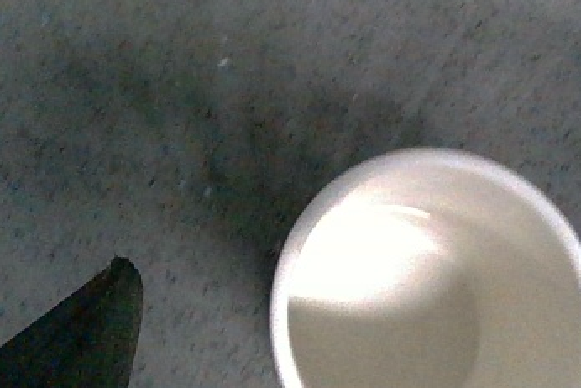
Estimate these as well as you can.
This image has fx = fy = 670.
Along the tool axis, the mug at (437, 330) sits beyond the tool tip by ten centimetres.
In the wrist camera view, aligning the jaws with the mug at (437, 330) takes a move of three centimetres right and twelve centimetres down.
